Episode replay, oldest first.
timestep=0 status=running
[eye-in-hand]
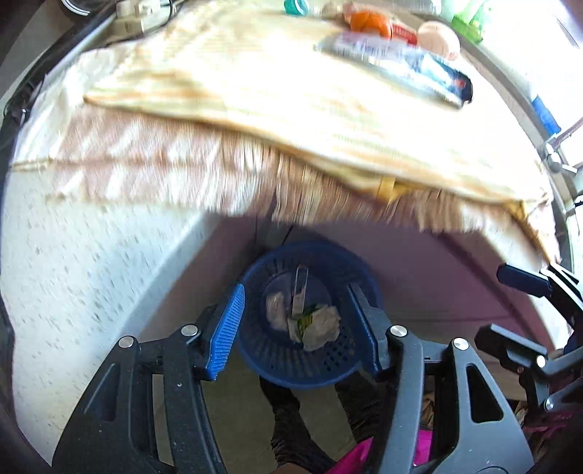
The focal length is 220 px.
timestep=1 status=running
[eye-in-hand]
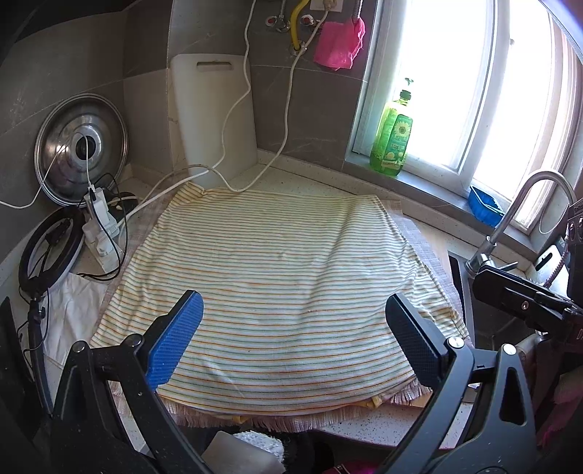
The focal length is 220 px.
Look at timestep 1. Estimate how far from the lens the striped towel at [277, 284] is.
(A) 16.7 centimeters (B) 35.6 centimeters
(B) 35.6 centimeters
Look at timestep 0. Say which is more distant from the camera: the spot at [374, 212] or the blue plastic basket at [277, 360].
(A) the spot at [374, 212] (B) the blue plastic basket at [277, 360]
(B) the blue plastic basket at [277, 360]
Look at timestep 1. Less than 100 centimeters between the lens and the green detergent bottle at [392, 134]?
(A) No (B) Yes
(B) Yes
